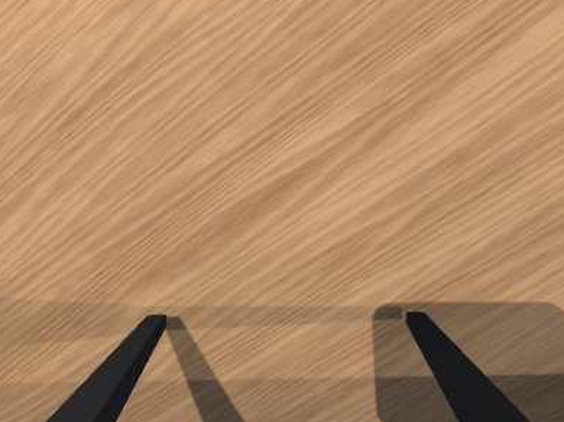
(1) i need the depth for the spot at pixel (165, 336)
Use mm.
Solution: around 161 millimetres
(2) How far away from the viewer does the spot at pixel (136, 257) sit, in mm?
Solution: around 153 millimetres
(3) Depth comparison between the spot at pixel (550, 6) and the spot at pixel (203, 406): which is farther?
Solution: the spot at pixel (203, 406)
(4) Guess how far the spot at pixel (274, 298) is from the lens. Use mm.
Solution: around 154 millimetres
